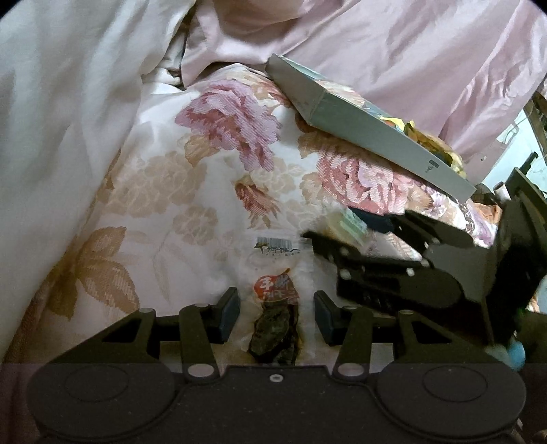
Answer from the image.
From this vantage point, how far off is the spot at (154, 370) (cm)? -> 5.5 cm
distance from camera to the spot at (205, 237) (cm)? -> 17.7 cm
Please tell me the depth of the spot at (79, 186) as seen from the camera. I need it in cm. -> 10.2 cm
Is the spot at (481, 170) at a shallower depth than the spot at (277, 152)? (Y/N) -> N
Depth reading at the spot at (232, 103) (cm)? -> 22.9 cm
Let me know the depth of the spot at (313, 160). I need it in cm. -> 27.5 cm
